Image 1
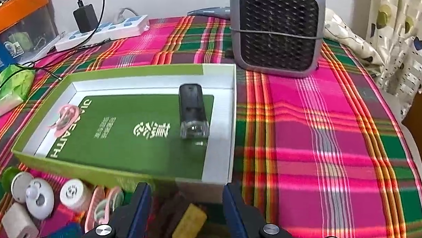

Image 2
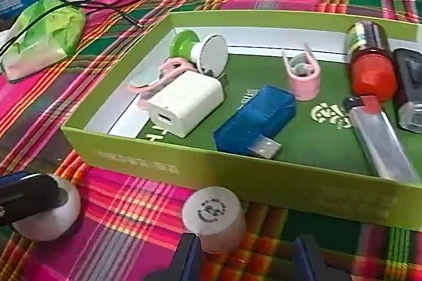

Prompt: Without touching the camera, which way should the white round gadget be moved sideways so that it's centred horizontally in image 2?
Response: right

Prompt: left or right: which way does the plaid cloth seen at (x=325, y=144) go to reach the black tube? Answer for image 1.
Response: left

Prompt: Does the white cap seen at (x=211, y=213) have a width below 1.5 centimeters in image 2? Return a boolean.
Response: false

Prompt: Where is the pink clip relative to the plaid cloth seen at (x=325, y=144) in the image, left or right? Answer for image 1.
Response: left

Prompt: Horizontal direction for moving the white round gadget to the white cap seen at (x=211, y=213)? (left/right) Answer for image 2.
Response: right

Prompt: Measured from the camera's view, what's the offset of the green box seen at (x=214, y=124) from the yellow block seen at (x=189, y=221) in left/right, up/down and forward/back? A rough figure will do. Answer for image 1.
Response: right by 3 centimeters, up by 7 centimeters and forward by 9 centimeters

